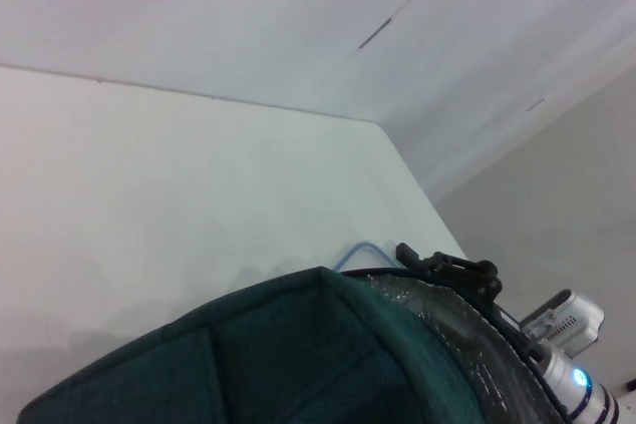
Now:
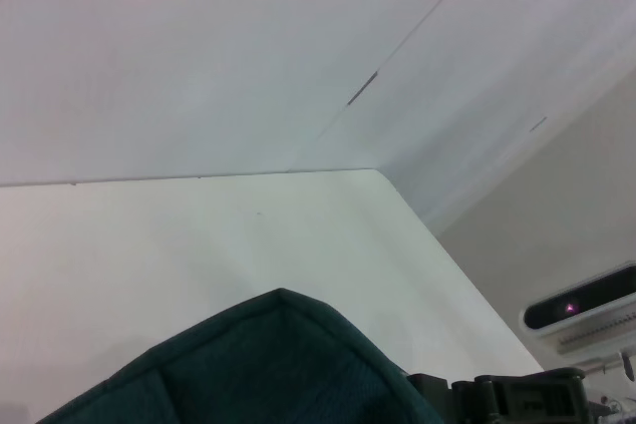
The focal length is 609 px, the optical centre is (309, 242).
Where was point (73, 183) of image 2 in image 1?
[98, 82]
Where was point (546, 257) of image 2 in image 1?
[529, 237]
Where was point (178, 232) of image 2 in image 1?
[190, 143]
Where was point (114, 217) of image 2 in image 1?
[133, 118]
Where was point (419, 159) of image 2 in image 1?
[419, 121]
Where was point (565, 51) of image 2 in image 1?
[570, 30]
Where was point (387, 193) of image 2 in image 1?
[386, 147]
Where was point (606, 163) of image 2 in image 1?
[597, 152]
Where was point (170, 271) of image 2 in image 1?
[180, 176]
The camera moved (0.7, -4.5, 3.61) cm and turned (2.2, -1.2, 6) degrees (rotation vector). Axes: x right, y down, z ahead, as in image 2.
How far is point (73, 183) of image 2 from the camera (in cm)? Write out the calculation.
Match in image 1: (98, 82)
Lens distortion: small
Without the rotation = (98, 82) rotated by (-2.2, 1.2, -6) degrees = (100, 130)
Shift in y = 130 - 183 = -53 px
Pixels from centre = 130 - 242 = -112 px
Depth = (focal length * move down - pixels from centre * move ahead) / shift = (609 * (-4.5) - (-112) * 3.61) / (-53) = (-2740.5 - (-404.32)) / (-53) = -2336.18 / (-53) = 44.1 cm
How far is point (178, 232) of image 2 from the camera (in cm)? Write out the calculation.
Match in image 1: (190, 143)
Lens distortion: small
Without the rotation = (190, 143) rotated by (-2.2, 1.2, -6) degrees = (195, 179)
Shift in y = 179 - 232 = -53 px
Pixels from centre = 179 - 242 = -63 px
Depth = (focal length * move down - pixels from centre * move ahead) / shift = (609 * (-4.5) - (-63) * 3.61) / (-53) = (-2740.5 - (-227.43)) / (-53) = -2513.07 / (-53) = 47.4 cm
